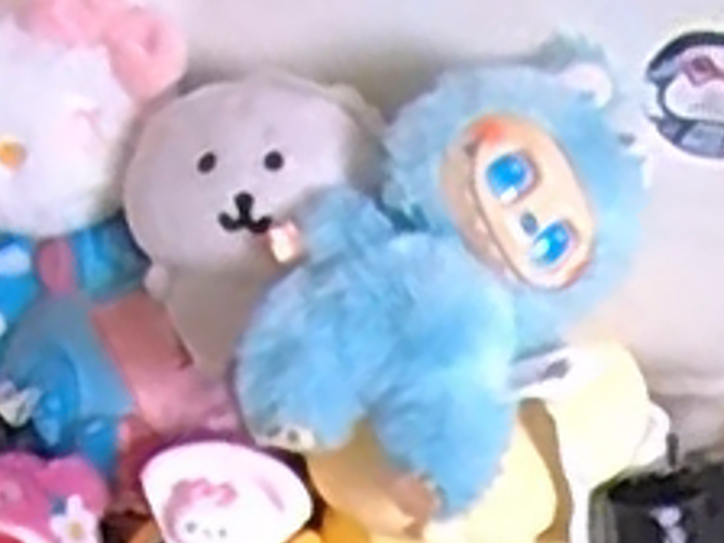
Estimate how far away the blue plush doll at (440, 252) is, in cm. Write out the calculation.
Edge pixels: (565, 41), (307, 455)
Real span ≈ 15.0 cm
Span in the image = √((565 - 307)² + (455 - 41)²) = 488 px
Focal length ≈ 1830 px
Depth = focal length · real span / span in the image = 1830 · 15.0 / 488 = 56.2 cm
